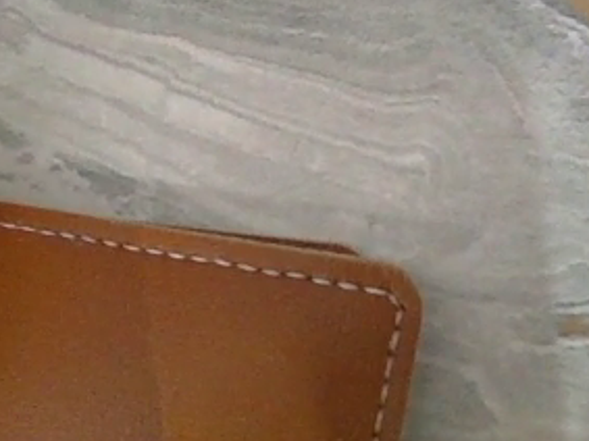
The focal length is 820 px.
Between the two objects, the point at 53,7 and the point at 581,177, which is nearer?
the point at 581,177

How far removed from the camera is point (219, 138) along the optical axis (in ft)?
0.364

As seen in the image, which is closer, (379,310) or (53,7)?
(379,310)

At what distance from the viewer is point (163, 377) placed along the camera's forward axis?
101 millimetres

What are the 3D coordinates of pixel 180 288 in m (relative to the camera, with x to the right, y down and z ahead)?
(-0.015, 0.009, 0.102)

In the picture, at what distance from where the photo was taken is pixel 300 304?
98 mm

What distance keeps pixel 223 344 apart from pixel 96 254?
0.021m

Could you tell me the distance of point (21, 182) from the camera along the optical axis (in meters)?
0.118

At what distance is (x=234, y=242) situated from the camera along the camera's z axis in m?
0.102

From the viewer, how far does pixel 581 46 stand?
0.101 m

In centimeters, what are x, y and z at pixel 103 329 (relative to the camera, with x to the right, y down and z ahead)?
(-2.5, 1.4, 10.4)

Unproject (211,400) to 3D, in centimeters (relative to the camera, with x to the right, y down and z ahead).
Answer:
(-1.0, 2.2, 9.9)

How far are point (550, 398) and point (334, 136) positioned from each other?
0.138 ft

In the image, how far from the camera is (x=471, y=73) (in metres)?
0.103

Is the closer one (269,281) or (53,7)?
(269,281)

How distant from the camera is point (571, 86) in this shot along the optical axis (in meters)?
0.100

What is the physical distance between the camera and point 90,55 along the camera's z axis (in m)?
0.117

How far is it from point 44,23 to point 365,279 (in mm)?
62

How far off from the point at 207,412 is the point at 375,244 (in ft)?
0.098
